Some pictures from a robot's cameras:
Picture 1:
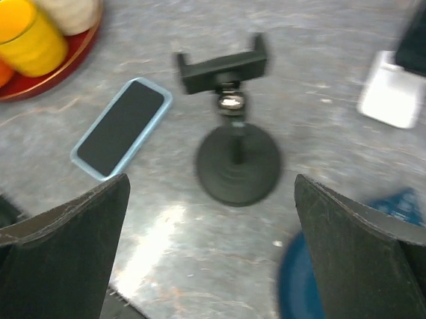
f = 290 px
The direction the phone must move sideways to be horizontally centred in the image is right.
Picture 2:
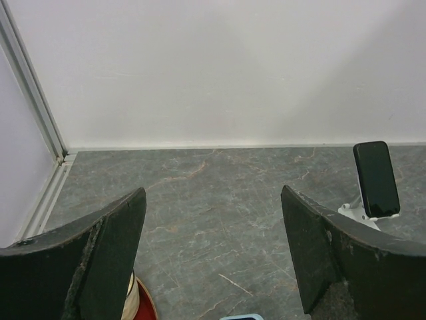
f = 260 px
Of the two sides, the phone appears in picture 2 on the right.
